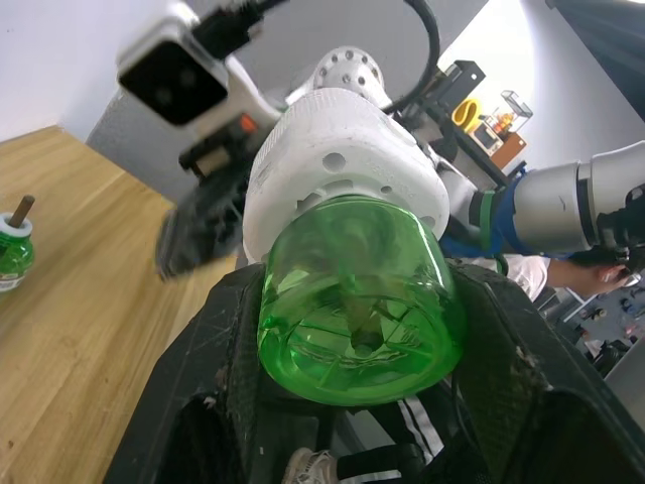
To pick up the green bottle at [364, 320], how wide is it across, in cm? around 4.2 centimetres
